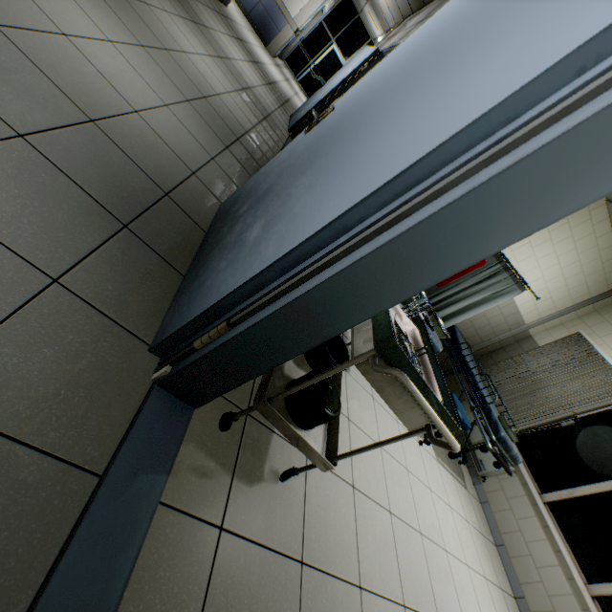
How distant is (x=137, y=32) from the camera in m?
2.71

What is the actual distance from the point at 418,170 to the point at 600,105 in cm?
35

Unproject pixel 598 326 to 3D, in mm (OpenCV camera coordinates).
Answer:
(4744, 334, 4969)

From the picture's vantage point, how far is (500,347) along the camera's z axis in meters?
5.78

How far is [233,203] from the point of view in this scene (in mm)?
2023

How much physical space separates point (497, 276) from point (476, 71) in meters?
3.89

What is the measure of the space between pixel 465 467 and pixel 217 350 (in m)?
5.12

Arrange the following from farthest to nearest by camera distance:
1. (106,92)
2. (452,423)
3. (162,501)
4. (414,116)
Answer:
1. (106,92)
2. (452,423)
3. (162,501)
4. (414,116)

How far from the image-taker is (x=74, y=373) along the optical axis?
3.37 ft

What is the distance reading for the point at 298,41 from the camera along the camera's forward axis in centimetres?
1217

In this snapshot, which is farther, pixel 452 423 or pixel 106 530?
pixel 452 423

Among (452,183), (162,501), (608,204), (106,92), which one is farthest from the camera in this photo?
(608,204)

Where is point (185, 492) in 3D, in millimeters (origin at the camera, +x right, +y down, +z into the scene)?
(-447, 691, 1132)

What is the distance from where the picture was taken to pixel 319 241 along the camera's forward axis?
927 millimetres

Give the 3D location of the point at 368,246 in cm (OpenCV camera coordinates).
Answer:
(17, -17, 85)

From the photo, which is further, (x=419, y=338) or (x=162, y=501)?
(x=419, y=338)

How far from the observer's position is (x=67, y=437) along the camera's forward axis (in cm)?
93

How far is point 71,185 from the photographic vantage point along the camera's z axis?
1375 mm

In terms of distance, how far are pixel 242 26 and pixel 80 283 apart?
33.3ft

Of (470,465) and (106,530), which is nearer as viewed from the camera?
(106,530)

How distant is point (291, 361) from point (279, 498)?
657 millimetres

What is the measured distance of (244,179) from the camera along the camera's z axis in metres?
3.07

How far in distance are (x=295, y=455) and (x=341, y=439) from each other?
0.58 metres
